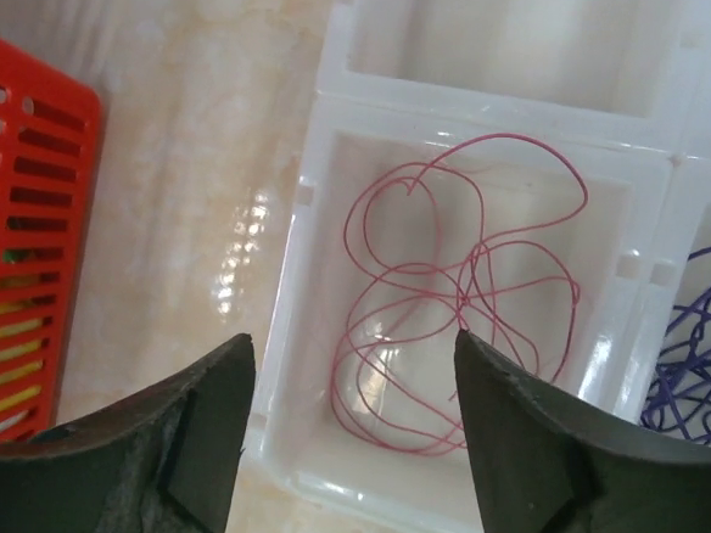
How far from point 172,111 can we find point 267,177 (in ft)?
0.226

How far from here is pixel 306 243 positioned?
0.577ft

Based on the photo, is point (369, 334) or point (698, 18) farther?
point (369, 334)

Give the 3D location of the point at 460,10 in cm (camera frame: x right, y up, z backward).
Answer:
(5.0, 12.2, -22.8)

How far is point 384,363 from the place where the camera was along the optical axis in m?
0.247

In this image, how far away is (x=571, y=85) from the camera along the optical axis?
0.218 m

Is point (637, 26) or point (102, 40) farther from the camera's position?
point (102, 40)

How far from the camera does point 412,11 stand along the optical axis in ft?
0.766

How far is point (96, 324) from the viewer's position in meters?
0.295

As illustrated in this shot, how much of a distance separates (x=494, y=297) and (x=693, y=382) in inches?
3.65

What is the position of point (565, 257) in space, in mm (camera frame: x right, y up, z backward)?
(98, 4, -219)

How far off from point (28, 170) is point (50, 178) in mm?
13

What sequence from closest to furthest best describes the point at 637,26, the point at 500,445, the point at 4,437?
the point at 500,445 → the point at 637,26 → the point at 4,437

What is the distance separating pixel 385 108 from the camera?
0.541 ft

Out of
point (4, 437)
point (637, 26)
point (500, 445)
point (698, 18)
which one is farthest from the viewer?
point (4, 437)

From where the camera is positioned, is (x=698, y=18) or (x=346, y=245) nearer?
(x=698, y=18)

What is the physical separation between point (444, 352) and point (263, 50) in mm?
184

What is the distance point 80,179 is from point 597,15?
277mm

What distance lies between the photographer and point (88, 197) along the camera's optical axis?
0.289 meters

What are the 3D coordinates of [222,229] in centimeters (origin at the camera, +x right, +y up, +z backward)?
(-7.4, 2.1, -26.9)

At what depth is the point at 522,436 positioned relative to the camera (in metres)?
0.088

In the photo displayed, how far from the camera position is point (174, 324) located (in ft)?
0.922

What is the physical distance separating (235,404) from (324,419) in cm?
14.3
